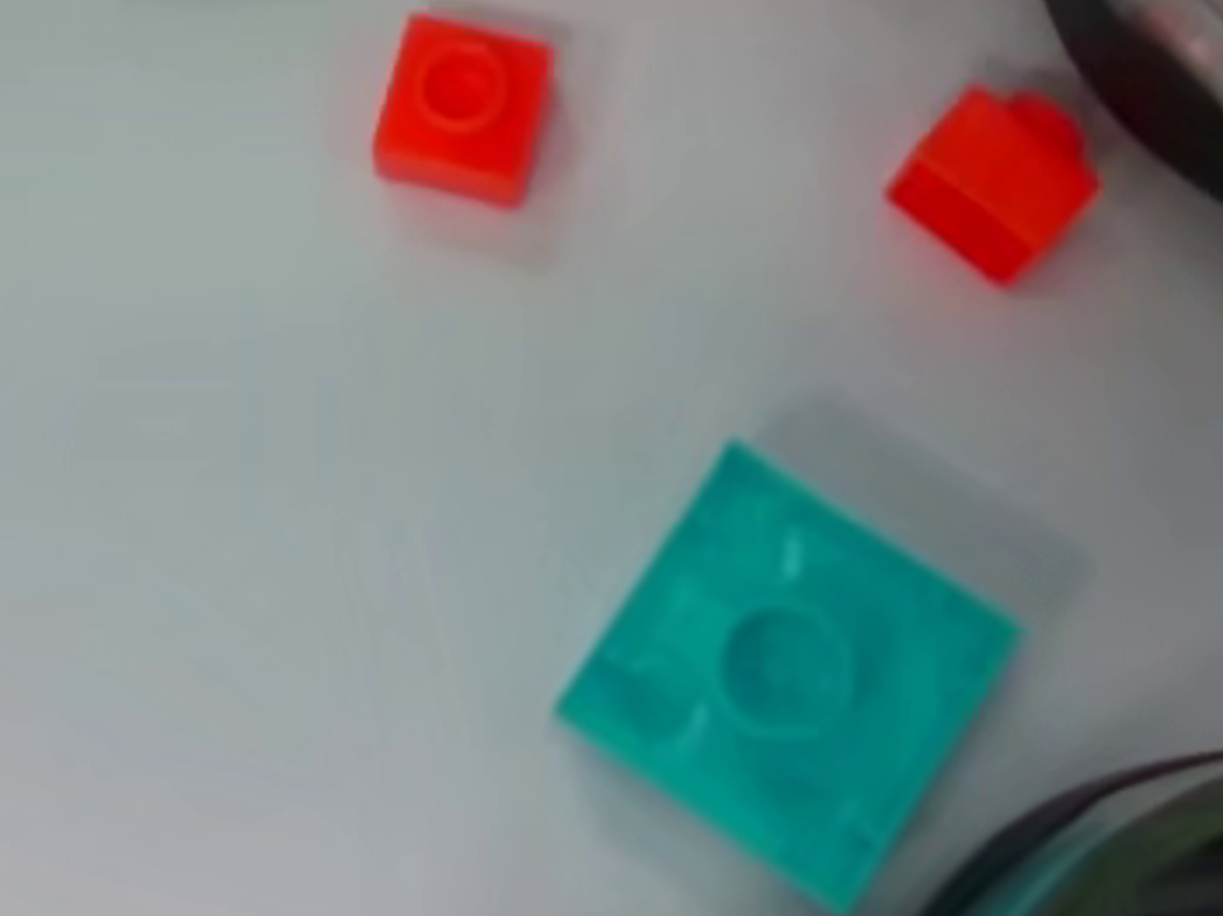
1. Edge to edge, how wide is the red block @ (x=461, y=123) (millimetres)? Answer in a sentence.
The estimated width of the red block @ (x=461, y=123) is 16 millimetres.
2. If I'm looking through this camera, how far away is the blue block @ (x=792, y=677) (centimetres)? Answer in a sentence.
Seen from the camera, the blue block @ (x=792, y=677) lies at a depth of 19.7 centimetres.
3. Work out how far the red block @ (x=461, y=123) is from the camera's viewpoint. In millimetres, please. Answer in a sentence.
The range from the camera to the red block @ (x=461, y=123) is 215 millimetres.
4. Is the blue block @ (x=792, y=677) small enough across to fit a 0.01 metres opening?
No.
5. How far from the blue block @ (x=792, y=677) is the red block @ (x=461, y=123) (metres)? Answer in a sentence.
The estimated distance from the blue block @ (x=792, y=677) to the red block @ (x=461, y=123) is 0.063 metres.
